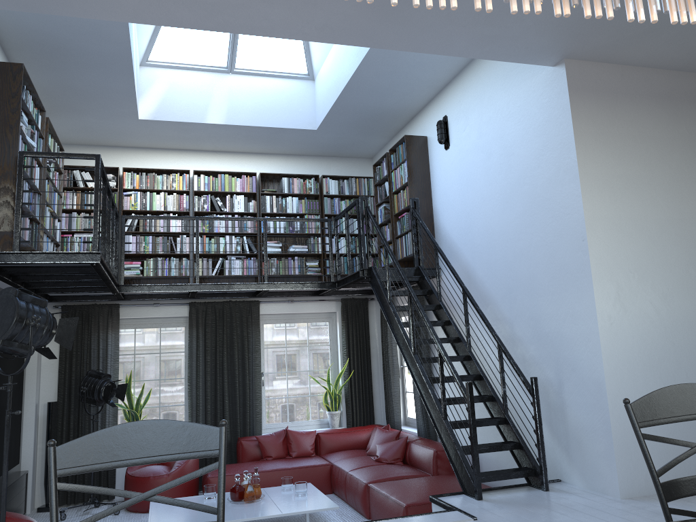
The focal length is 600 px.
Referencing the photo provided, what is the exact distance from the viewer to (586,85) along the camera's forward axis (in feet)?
15.8

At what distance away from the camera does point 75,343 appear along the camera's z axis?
747 centimetres

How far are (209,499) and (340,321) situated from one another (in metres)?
3.20

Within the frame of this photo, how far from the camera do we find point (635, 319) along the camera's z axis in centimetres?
451

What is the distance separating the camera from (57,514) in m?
1.34

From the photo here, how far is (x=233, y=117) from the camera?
302 inches

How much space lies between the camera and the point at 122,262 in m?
7.04

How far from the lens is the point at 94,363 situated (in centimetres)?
749

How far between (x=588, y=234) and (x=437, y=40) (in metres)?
1.84

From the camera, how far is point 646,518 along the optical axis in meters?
3.70

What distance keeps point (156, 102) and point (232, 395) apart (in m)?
3.85

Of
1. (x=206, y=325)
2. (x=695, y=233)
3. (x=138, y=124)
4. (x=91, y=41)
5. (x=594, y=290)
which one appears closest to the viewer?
(x=594, y=290)

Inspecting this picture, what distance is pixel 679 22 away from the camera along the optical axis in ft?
14.2

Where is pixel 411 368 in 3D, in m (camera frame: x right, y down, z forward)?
(0.59, 1.21, 5.56)

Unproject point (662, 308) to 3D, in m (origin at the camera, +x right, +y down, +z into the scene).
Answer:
(2.40, 0.55, 4.60)

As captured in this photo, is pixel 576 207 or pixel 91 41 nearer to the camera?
pixel 576 207

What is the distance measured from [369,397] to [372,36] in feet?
18.1

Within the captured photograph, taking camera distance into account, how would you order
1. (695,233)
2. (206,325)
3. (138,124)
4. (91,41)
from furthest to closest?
(206,325), (138,124), (91,41), (695,233)

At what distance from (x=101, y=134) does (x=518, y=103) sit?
524cm

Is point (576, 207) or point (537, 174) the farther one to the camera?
point (537, 174)

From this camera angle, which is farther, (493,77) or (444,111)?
(444,111)

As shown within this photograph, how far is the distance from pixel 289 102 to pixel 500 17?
13.8 feet

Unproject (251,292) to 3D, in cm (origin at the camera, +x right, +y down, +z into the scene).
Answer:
(-133, 77, 828)
